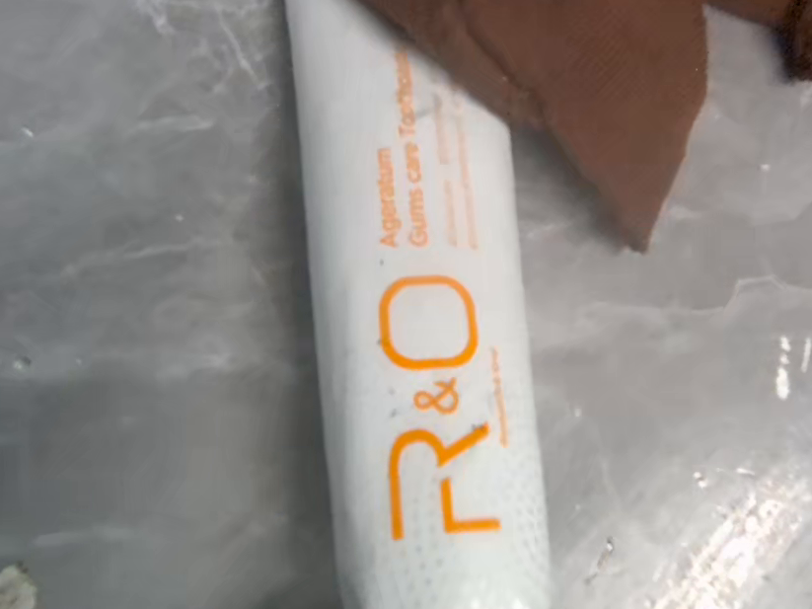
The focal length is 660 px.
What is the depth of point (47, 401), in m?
0.116
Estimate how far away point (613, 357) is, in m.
0.132
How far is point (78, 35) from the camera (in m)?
0.132
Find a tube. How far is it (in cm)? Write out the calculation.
Location: (433, 455)
Endpoints: (323, 411), (531, 392)
Size in the image = sqrt((531 - 323)**2 + (411 - 392)**2) = 209 px
True size ~ 3.4 cm
Distance = focal length * true size / size in the image = 660 * 3.4 / 209 = 10.7 cm
